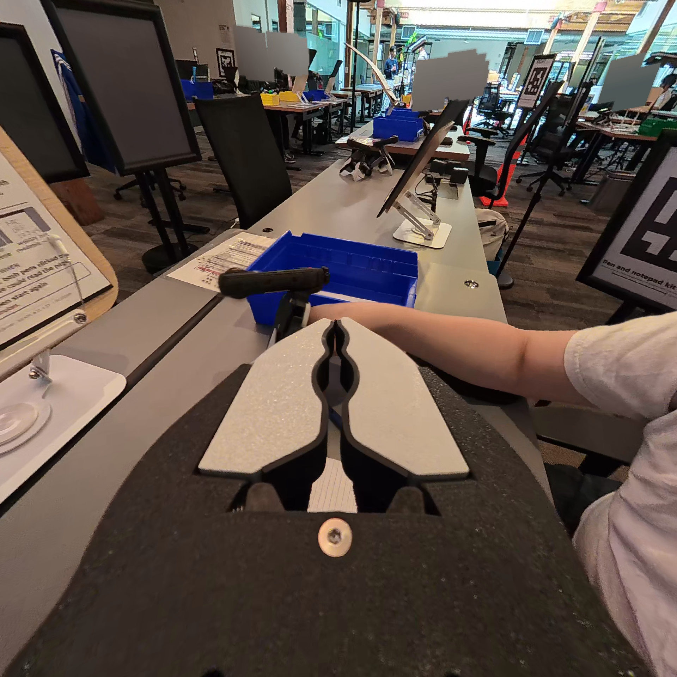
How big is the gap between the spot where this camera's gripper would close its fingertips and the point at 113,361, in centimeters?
47.7

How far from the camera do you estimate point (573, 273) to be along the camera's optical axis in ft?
7.308

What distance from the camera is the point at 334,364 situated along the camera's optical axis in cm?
47.0

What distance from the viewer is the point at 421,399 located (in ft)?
0.275

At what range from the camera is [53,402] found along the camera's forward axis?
0.392 meters

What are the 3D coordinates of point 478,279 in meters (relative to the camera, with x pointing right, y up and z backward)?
(0.349, 0.146, -0.708)

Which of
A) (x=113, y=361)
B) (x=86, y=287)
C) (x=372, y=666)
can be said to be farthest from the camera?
(x=113, y=361)

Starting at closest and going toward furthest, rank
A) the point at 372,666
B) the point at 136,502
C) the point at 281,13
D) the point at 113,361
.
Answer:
the point at 372,666 < the point at 136,502 < the point at 113,361 < the point at 281,13

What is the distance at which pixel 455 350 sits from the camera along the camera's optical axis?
0.397 metres

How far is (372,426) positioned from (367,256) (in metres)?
0.562

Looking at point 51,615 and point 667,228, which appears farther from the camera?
point 667,228

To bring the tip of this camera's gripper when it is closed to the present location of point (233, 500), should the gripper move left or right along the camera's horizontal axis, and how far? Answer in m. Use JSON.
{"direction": "left", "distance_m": 0.021}

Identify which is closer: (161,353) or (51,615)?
(51,615)

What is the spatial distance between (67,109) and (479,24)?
647.7cm

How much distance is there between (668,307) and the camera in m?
0.590

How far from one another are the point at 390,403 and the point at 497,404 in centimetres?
42.7

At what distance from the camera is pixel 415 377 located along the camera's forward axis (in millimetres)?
93

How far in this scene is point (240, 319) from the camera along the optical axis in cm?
54.7

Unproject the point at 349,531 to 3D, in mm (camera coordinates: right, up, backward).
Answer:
(2, -35, -51)

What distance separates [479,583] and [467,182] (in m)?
1.800

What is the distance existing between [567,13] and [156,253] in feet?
24.079

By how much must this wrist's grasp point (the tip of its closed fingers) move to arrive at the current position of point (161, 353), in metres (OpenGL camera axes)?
(-0.294, -0.033, -0.329)

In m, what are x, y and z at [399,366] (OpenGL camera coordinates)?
(0.021, -0.010, -0.097)

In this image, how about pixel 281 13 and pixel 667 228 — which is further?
pixel 281 13

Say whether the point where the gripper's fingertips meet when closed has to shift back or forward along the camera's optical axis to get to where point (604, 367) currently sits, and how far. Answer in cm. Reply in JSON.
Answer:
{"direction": "forward", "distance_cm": 16.3}

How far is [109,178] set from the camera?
340.1 centimetres

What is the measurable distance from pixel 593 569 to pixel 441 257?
29.23 inches
